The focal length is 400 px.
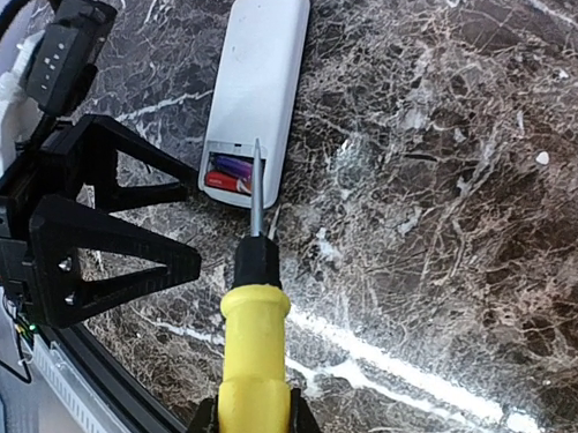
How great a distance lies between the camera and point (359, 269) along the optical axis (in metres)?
0.198

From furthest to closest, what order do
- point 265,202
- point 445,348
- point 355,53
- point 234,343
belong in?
point 265,202
point 355,53
point 445,348
point 234,343

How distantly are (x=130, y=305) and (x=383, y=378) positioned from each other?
213 millimetres

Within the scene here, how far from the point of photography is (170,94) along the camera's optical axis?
0.936 ft

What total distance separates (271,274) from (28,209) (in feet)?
0.421

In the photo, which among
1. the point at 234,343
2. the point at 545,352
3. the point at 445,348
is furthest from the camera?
the point at 445,348

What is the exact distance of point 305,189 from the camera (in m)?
0.217

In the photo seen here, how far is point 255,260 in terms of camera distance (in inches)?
4.26

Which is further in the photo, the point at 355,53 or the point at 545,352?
the point at 355,53

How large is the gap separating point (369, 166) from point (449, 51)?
0.072m

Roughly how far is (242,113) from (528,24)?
0.530 ft

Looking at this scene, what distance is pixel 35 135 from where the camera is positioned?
166 mm

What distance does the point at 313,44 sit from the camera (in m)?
0.217

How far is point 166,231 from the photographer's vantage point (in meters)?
0.279

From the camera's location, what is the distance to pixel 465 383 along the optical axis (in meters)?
0.163

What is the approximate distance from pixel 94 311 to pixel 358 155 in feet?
0.500

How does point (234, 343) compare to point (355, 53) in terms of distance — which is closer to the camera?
point (234, 343)

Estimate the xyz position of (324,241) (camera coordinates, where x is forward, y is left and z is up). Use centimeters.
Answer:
(20.9, -1.9, -1.3)

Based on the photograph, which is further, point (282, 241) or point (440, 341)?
point (282, 241)

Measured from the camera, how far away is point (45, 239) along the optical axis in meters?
0.137

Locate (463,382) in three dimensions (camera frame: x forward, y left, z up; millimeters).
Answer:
(164, -84, -78)

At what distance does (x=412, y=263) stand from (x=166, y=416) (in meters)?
0.224

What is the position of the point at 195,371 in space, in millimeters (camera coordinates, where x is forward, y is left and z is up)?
(258, 64, -109)
